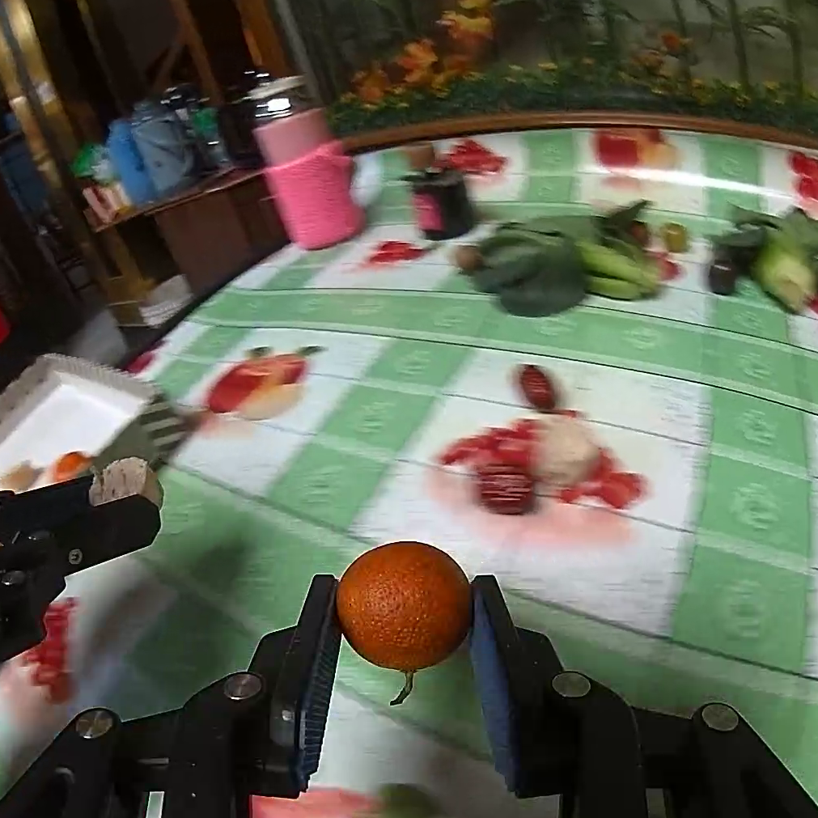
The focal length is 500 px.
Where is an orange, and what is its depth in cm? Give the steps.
Pixel: (401, 596)
Edges: (367, 551), (443, 660)
Span in pixels = √((443 - 367)² + (660 - 551)²) = 133 px
Real span ≈ 3.0 cm
Depth = focal length · real span / span in pixels = 500 · 3.0 / 133 = 11.3 cm
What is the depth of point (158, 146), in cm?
120.3
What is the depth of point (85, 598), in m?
0.226
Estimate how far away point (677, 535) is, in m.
0.173
